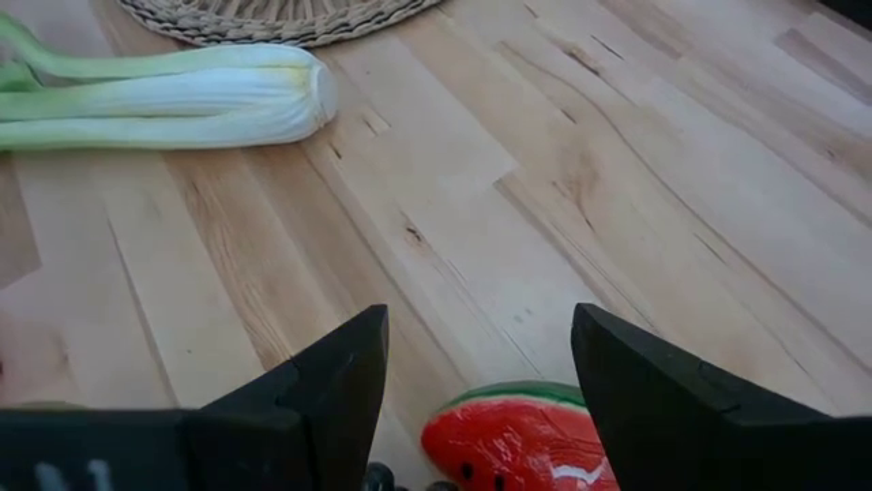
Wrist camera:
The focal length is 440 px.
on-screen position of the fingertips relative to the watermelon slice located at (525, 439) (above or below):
above
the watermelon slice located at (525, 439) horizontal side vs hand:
right
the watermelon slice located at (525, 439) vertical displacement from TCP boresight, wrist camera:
down: 7.4 cm
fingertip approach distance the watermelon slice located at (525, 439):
3.7 cm
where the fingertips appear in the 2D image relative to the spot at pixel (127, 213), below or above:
below
